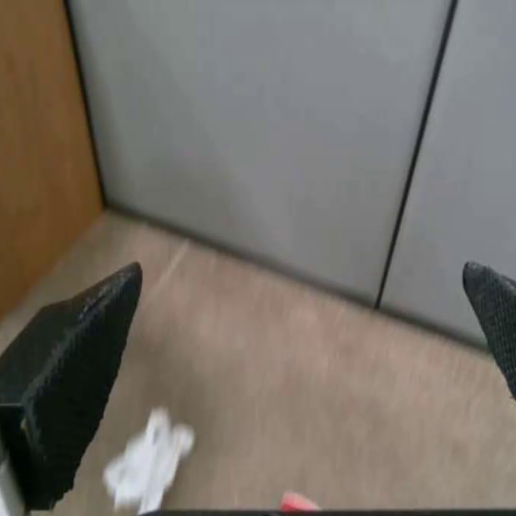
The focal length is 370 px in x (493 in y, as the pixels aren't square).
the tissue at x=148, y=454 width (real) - 0.062 meters.
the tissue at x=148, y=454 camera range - 0.400 meters.
